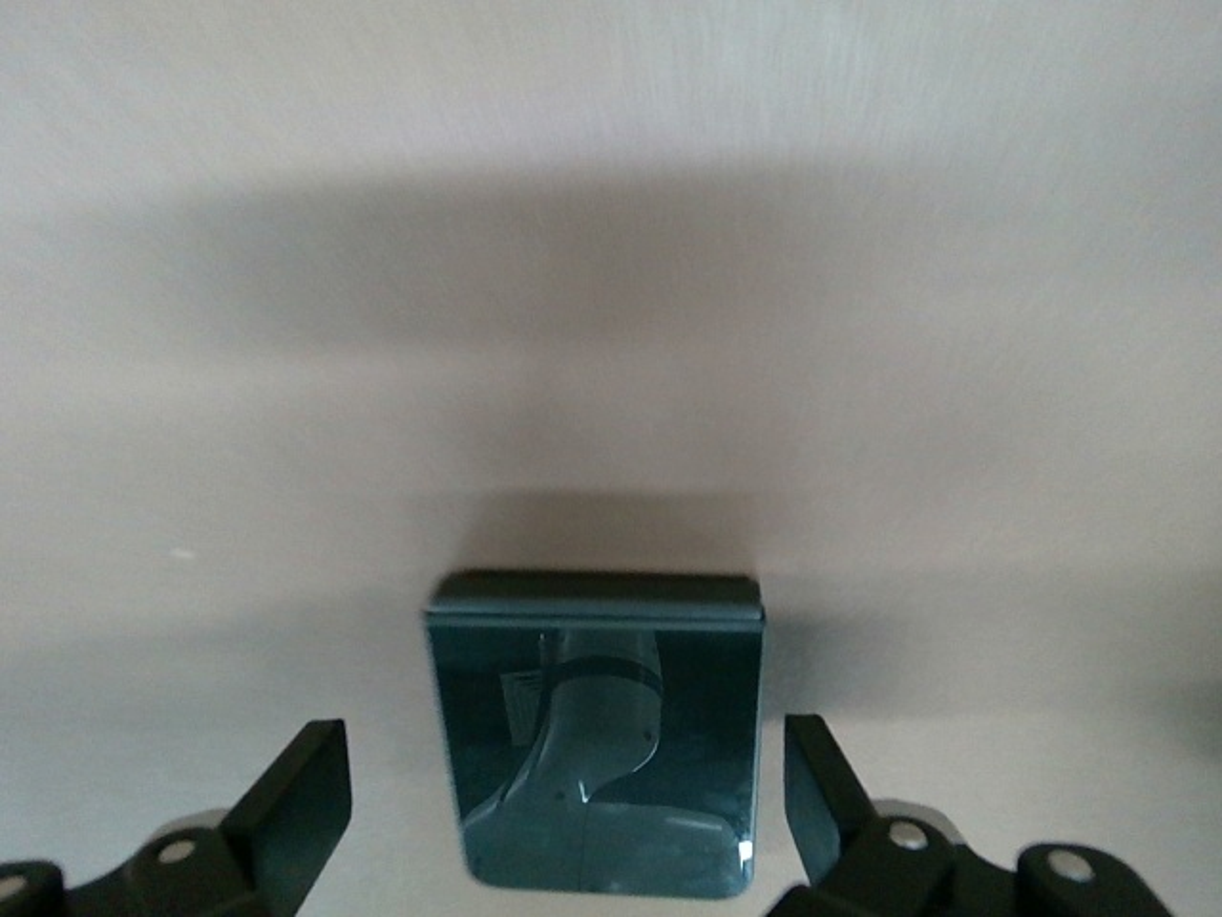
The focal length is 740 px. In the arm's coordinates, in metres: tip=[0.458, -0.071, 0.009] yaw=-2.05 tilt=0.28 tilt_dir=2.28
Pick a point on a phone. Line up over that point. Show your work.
Phone: pixel (596, 738)
Where the gripper would land: (567, 730)
Gap right in the picture ≈ 0.008 m
Gap up in the picture ≈ 0.005 m
Picture right, in the arm's axes = (cos(yaw), sin(yaw)) = (cos(-2.05), sin(-2.05)) = (-0.461, -0.887)
Picture up, in the arm's axes = (-sin(yaw), cos(yaw)) = (0.887, -0.461)
Move = gap right · picture right + gap up · picture up = 0.008 · (-0.461, -0.887) + 0.005 · (0.887, -0.461) = (0.001, -0.009) m
Goal = tip + move = (0.458, -0.071) + (0.001, -0.009) = (0.459, -0.080) m
Distance to move = √(0.001² + (-0.009)²) = 0.009 m
Lined up to begin with (within 0.02 m)? 0.009 < 0.02, so yes
